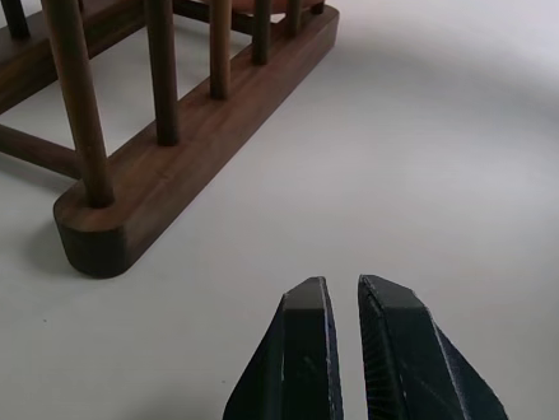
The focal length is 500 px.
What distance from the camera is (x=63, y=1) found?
125mm

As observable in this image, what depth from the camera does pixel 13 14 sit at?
0.237 m

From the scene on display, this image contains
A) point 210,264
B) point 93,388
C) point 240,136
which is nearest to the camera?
point 93,388

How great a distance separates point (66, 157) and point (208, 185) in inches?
2.12

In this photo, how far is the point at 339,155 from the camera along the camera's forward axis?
0.225 metres

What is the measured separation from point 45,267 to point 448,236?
0.470 feet

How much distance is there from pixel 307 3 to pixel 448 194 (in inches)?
5.47

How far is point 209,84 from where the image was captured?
221 mm

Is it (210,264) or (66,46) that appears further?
(210,264)

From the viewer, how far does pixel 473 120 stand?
25.8cm

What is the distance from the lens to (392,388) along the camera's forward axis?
0.065 meters

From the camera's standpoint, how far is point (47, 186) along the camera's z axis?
0.630 feet

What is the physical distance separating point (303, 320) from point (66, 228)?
0.101 m

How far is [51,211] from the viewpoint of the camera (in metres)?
0.182

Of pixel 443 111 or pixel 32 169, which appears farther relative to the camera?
pixel 443 111

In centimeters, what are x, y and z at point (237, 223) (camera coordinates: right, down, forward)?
(-1.5, 0.5, 18.7)

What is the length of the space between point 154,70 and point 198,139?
3.1 centimetres

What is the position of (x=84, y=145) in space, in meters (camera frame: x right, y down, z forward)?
(-0.056, -0.018, 0.148)

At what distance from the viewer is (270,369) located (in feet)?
0.225

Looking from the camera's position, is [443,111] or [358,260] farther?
[443,111]

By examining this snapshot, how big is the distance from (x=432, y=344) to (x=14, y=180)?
0.574ft

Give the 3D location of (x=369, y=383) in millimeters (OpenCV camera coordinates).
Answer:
(15, 28, 79)

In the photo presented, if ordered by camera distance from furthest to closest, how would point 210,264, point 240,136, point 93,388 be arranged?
point 240,136 → point 210,264 → point 93,388
